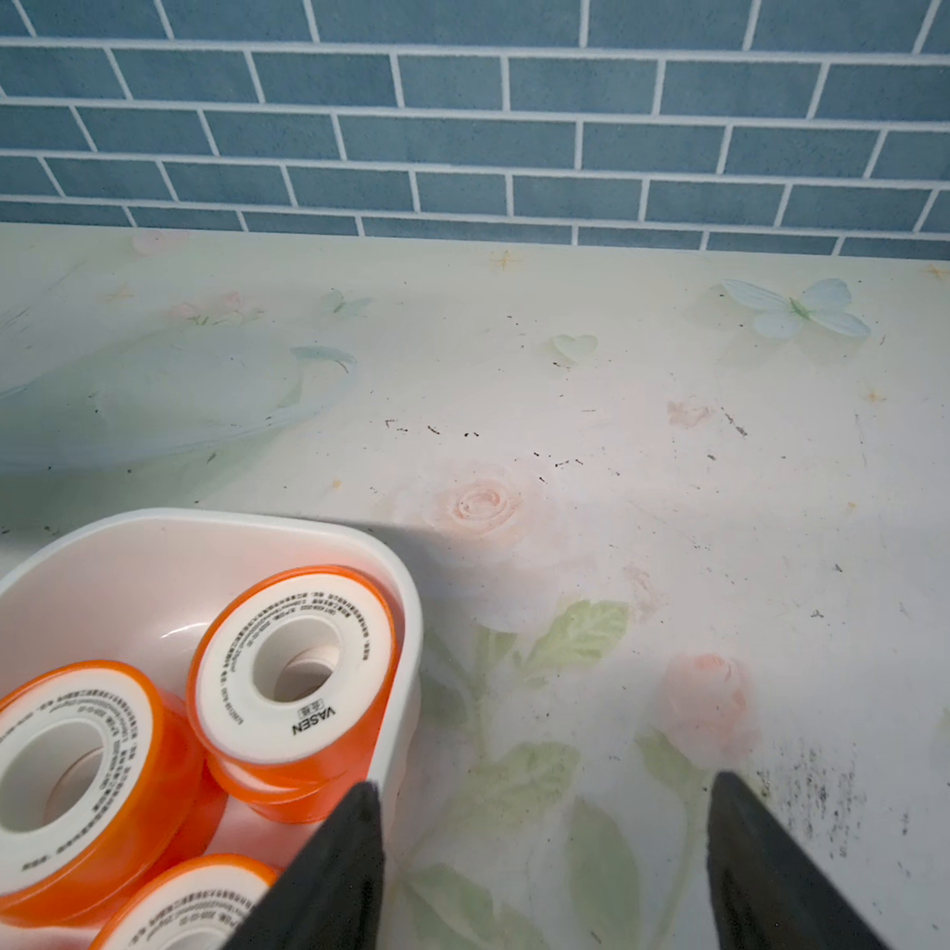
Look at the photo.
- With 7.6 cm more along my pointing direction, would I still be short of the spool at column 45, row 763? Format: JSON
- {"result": false}
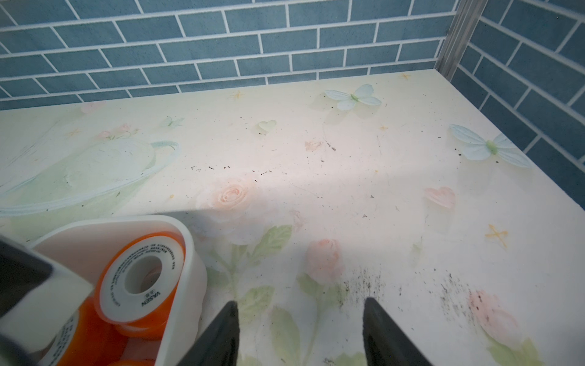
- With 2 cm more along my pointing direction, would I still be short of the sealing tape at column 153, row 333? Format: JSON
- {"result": true}
